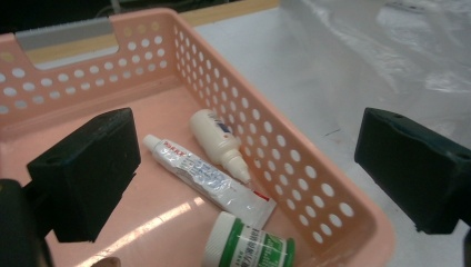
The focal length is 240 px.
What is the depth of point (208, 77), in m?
0.238
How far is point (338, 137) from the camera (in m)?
0.266
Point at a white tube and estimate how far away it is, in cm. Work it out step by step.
Pixel: (208, 180)
Endpoints: (144, 144), (268, 217)
Apparent size = √((268 − 144)² + (217 − 144)²) = 144 px
Actual size ≈ 13.1 cm
Distance from the camera = focal length × actual size / apparent size = 240 × 13.1 / 144 = 21.8 cm
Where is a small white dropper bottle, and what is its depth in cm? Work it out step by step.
Pixel: (219, 142)
Endpoints: (193, 115), (250, 177)
Apparent size = √((250 − 193)² + (177 − 115)²) = 84 px
Actual size ≈ 8.1 cm
Distance from the camera = focal length × actual size / apparent size = 240 × 8.1 / 84 = 23.1 cm
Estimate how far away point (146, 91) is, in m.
0.290
